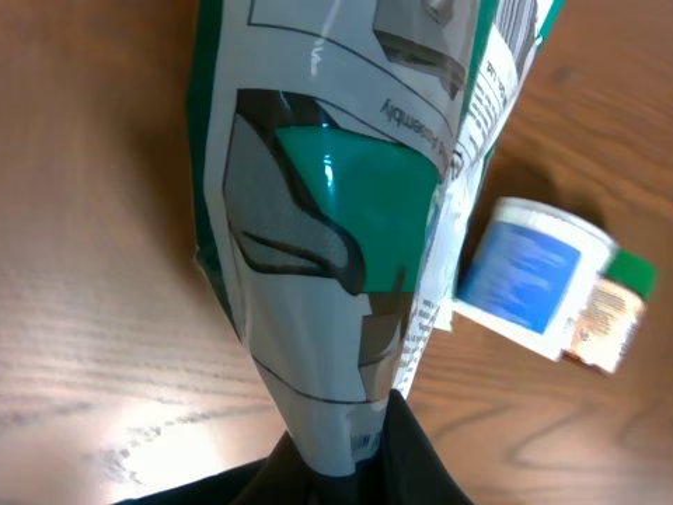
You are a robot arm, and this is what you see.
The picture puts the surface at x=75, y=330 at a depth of 246 millimeters.
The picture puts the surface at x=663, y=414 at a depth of 453 millimeters.
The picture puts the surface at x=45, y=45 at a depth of 222 millimeters.
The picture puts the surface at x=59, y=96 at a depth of 228 millimeters.
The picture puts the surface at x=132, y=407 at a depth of 262 millimeters.
